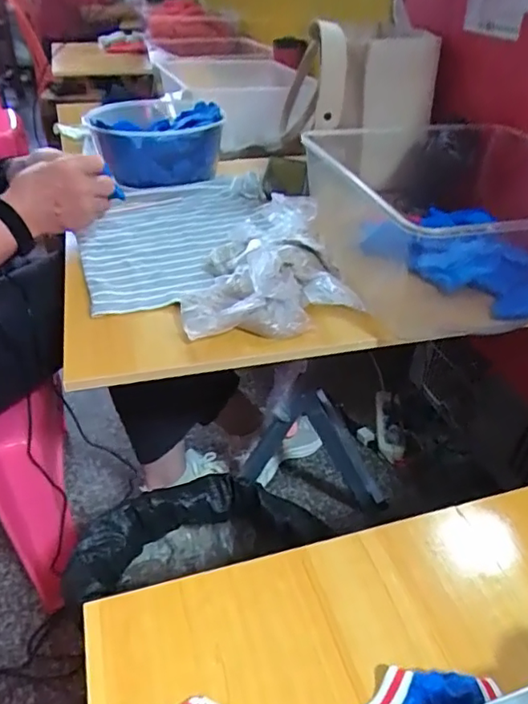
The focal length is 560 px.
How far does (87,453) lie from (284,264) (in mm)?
712

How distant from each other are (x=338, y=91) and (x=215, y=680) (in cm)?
101.7

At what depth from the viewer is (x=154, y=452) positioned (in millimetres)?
892

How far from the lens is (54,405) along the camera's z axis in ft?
2.891

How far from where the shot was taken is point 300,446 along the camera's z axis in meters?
1.186

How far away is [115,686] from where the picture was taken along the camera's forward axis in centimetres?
35.6

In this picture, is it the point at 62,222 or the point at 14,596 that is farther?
the point at 14,596

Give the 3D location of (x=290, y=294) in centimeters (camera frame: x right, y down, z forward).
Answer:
(3.0, -6.5, 63.6)

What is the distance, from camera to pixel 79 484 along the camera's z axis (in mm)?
1124

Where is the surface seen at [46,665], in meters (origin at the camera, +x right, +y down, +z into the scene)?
(-0.324, 0.467, 0.830)

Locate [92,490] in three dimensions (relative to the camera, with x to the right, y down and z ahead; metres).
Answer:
(-0.343, 0.277, 1.118)

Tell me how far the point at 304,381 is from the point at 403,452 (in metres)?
0.520

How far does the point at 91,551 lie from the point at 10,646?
40.3cm

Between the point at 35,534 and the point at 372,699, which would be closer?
the point at 372,699

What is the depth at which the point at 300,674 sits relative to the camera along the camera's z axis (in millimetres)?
360

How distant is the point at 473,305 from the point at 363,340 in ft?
0.611

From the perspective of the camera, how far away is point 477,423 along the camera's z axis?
4.381 feet

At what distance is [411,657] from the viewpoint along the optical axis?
14.77 inches

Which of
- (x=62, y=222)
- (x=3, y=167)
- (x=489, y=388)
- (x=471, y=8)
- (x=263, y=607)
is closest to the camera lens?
(x=263, y=607)

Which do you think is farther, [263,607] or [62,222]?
[62,222]

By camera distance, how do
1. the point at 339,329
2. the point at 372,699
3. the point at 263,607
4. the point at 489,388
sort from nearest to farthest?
the point at 372,699, the point at 263,607, the point at 339,329, the point at 489,388

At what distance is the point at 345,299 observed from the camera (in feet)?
2.141

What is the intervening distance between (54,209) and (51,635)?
2.086 ft
